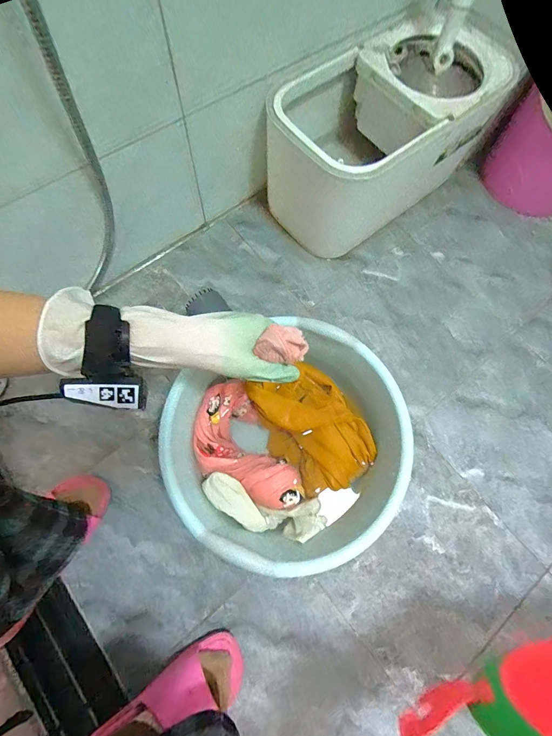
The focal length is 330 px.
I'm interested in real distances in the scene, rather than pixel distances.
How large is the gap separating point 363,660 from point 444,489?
289 mm

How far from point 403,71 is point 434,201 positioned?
0.833ft

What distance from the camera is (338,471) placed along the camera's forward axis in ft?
1.646

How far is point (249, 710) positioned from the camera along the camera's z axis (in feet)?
1.526

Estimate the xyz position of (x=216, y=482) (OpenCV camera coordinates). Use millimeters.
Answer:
(-86, 165, 470)

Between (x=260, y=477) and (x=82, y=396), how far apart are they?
0.288 meters

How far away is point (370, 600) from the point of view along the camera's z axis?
20.34 inches

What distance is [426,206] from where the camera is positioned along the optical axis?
736 mm

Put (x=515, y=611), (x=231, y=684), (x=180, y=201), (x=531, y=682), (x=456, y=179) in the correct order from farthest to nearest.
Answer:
1. (x=456, y=179)
2. (x=180, y=201)
3. (x=515, y=611)
4. (x=231, y=684)
5. (x=531, y=682)

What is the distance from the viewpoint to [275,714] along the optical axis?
18.39 inches

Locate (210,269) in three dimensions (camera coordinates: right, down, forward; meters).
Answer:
(-0.136, -0.207, 0.687)

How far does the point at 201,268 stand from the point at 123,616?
2.034 feet

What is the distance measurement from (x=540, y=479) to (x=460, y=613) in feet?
0.872

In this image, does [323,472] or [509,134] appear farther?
[509,134]

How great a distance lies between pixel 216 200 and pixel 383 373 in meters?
0.501

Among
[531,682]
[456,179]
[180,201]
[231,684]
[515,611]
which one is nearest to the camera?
[531,682]

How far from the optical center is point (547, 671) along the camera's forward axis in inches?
15.45

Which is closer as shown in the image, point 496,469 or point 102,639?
point 102,639

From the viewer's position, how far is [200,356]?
313 millimetres

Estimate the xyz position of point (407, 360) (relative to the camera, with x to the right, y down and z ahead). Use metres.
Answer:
(0.257, -0.015, 0.640)

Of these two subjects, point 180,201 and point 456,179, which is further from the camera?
point 456,179

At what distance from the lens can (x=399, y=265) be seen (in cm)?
70.6

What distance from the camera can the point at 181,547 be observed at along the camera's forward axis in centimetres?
53.2
